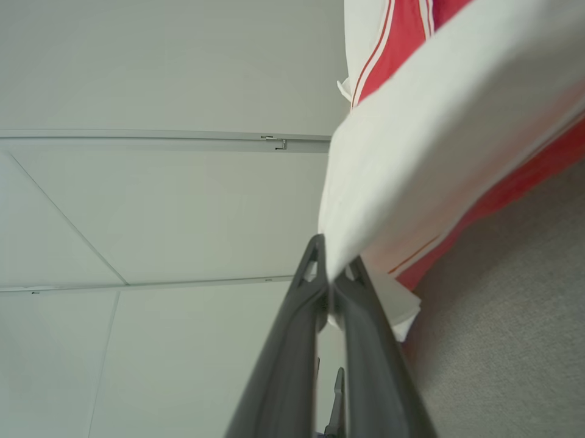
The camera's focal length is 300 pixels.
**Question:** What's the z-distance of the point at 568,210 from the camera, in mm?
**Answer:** around 117 mm

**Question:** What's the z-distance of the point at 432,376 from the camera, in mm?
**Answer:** around 254 mm

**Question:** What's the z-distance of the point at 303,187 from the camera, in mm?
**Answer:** around 1033 mm

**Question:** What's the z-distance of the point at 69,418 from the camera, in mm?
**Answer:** around 1121 mm

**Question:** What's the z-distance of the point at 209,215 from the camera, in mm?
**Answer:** around 1085 mm

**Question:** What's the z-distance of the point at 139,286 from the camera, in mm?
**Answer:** around 1420 mm

